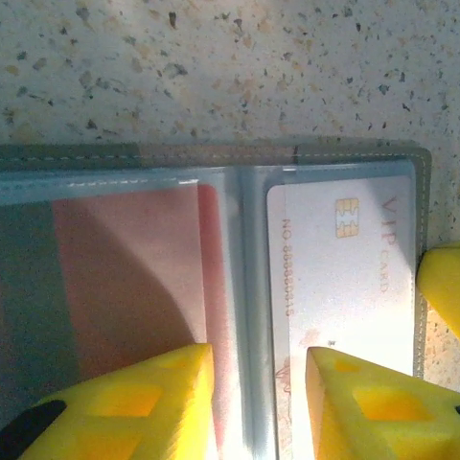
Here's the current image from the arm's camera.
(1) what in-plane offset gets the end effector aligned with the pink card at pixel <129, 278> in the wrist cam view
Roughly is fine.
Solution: 31 millimeters to the left, 23 millimeters up
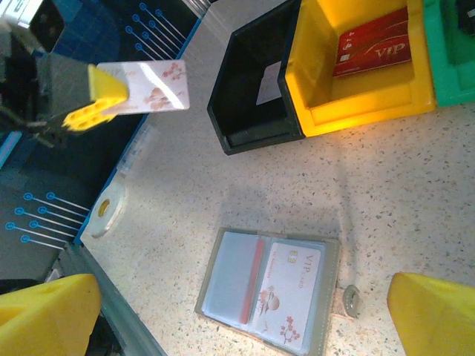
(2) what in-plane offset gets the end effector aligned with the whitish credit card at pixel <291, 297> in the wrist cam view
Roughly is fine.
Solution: 46 millimeters to the right, 139 millimeters down
